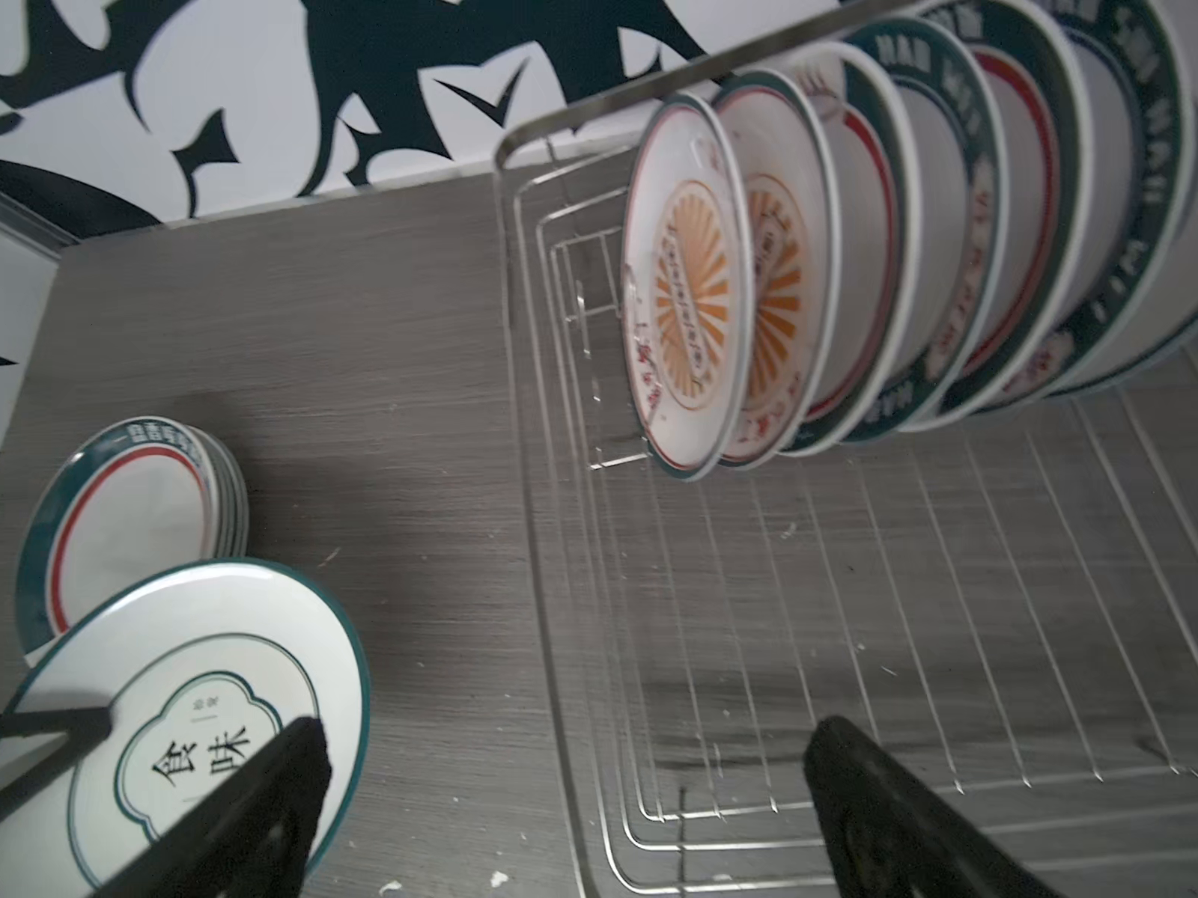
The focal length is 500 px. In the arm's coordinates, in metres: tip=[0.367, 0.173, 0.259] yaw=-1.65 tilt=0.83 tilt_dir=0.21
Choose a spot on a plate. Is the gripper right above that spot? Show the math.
Plate: at (686, 272)
Spot straight below the gripper: (679, 662)
Gap right in the picture ≈ 0.027 m
Gap up in the picture ≈ 0.177 m
Picture right, in the arm's axes = (cos(yaw), sin(yaw)) = (cos(-1.65), sin(-1.65)) = (-0.079, -0.997)
Picture up, in the arm's axes = (-sin(yaw), cos(yaw)) = (0.997, -0.079)
Move = gap right × picture right + gap up × picture up = 0.027 × (-0.079, -0.997) + 0.177 × (0.997, -0.079) = (0.174, -0.041) m
Target = tip + move = (0.367, 0.173) + (0.174, -0.041) = (0.541, 0.132) m
Length of the move = √(0.174² + (-0.041)²) = 0.179 m
Lined up (within 0.02 m)? 0.179 ≥ 0.02, so no
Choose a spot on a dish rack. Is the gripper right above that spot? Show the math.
Dish rack: at (1015, 587)
Spot straight below the gripper: (679, 662)
Gap right in the picture ≈ 0.191 m
Gap up in the picture ≈ 0.038 m
Picture right, in the arm's axes = (cos(yaw), sin(yaw)) = (cos(-1.65), sin(-1.65)) = (-0.079, -0.997)
Picture up, in the arm's axes = (-sin(yaw), cos(yaw)) = (0.997, -0.079)
Move = gap right × picture right + gap up × picture up = 0.191 × (-0.079, -0.997) + 0.038 × (0.997, -0.079) = (0.023, -0.193) m
Target = tip + move = (0.367, 0.173) + (0.023, -0.193) = (0.390, -0.020) m
Length of the move = √(0.023² + (-0.193)²) = 0.194 m
Lined up (within 0.02 m)? 0.194 ≥ 0.02, so no
